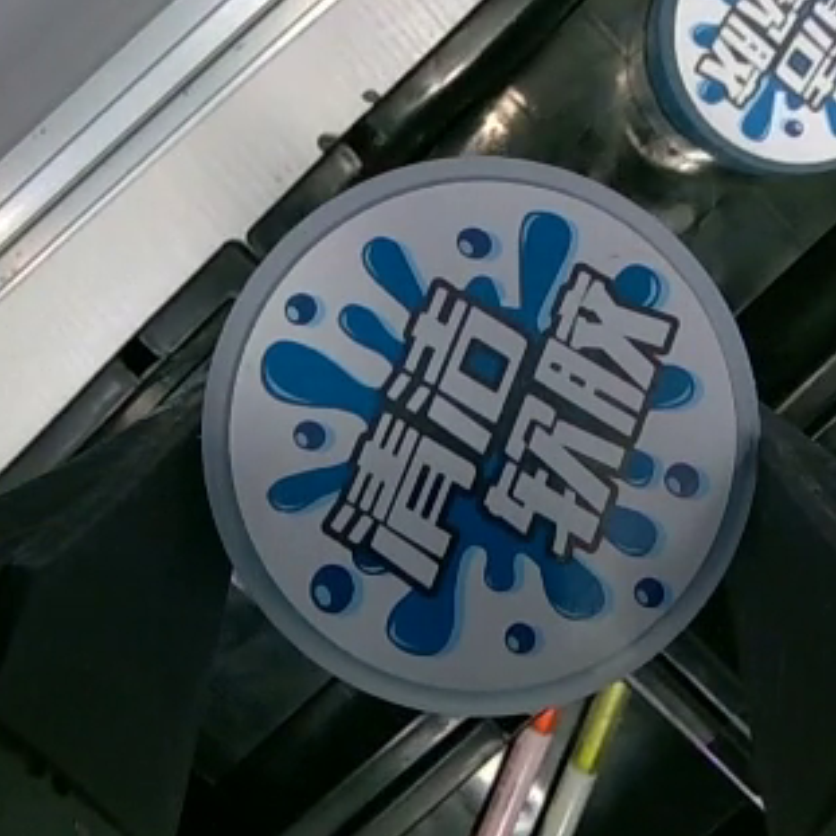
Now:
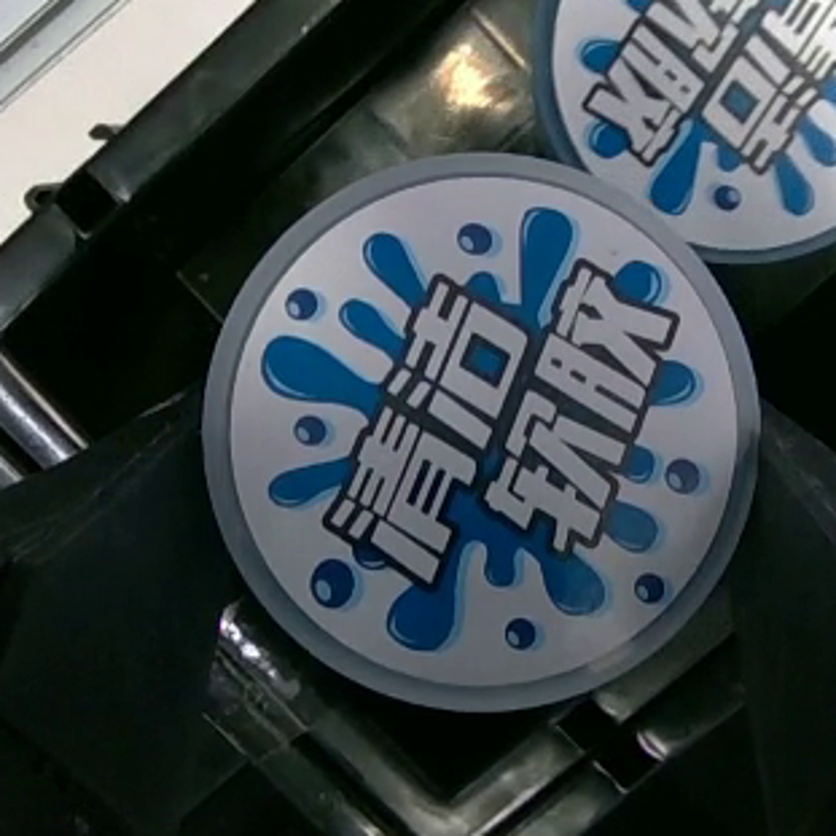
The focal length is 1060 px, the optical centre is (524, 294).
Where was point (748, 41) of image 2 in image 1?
[804, 22]
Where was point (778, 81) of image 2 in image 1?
[825, 48]
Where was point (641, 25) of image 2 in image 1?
[732, 14]
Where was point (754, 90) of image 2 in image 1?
[809, 54]
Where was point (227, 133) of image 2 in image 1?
[454, 95]
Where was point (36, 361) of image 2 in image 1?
hidden
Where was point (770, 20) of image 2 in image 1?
[818, 7]
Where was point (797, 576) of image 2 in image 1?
on the gripper
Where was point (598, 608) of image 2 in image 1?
on the gripper
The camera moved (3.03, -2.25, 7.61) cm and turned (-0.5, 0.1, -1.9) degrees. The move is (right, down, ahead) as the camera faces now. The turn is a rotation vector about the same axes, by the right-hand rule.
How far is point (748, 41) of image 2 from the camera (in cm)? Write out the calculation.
In image 1: (804, 22)
Lens distortion: small
Without the rotation = (804, 22) rotated by (0.5, -0.1, 1.9) degrees = (812, 22)
Disparity in x = 812 − 748 = 64 px
Pixels from centre = 812 − 524 = 288 px
Depth = (focal length × move right − pixels from centre × move ahead) ÷ disparity = (1060 × 3.03 − 288 × 7.61) ÷ 64 = (3211.8 − 2191.68) ÷ 64 = 1020.12 ÷ 64 = 15.9 cm
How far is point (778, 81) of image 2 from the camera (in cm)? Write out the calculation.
In image 1: (825, 48)
Lens distortion: small
Without the rotation = (825, 48) rotated by (0.5, -0.1, 1.9) degrees = (832, 48)
Disparity in x = 832 − 778 = 54 px
Pixels from centre = 832 − 524 = 308 px
Depth = (focal length × move right − pixels from centre × move ahead) ÷ disparity = (1060 × 3.03 − 308 × 7.61) ÷ 54 = (3211.8 − 2343.88) ÷ 54 = 867.92 ÷ 54 = 16.1 cm
